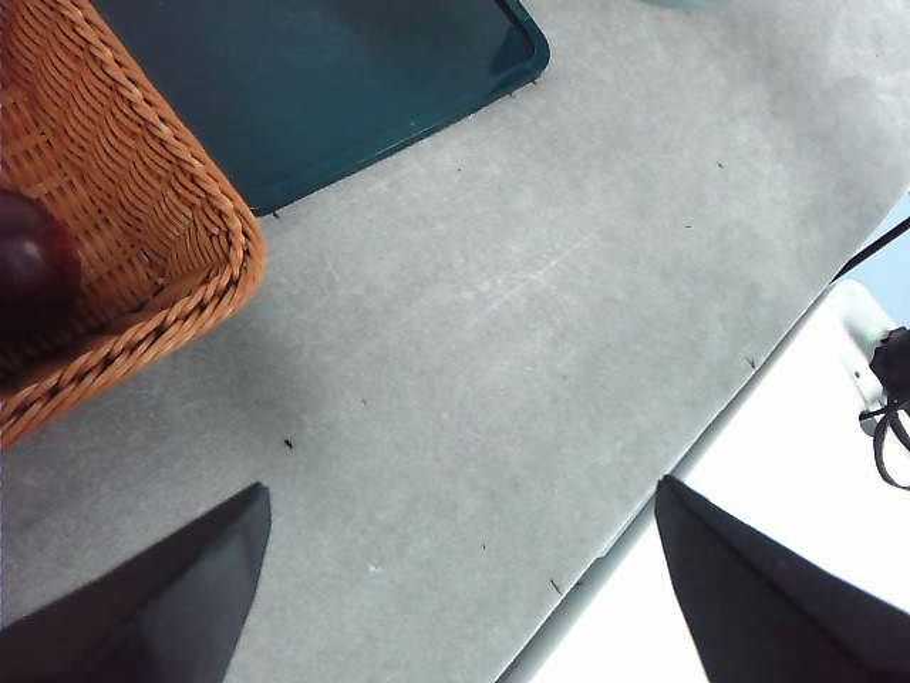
displacement to the plum located at (31, 272), fingertip origin, gripper axes
Report lengths in millimetres. Answer in JSON. Use signs: + is right and down and forward. Answer: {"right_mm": -163, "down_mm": -11, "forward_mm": 131}
